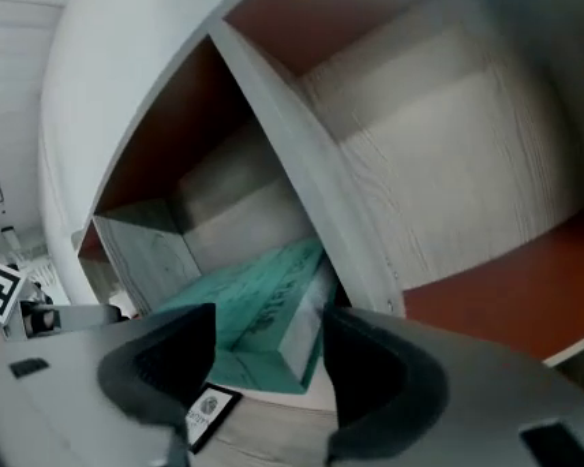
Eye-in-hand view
Of the surface at (141, 191) and the surface at (429, 112), the one sitting further away is the surface at (141, 191).
Along the camera's viewing axis, the surface at (315, 107) is nineteen centimetres out.
The distance from the camera to the surface at (113, 144) exceeds that to the surface at (152, 134) by twenty-one centimetres.
In camera coordinates, the surface at (269, 105) has a depth of nine centimetres.
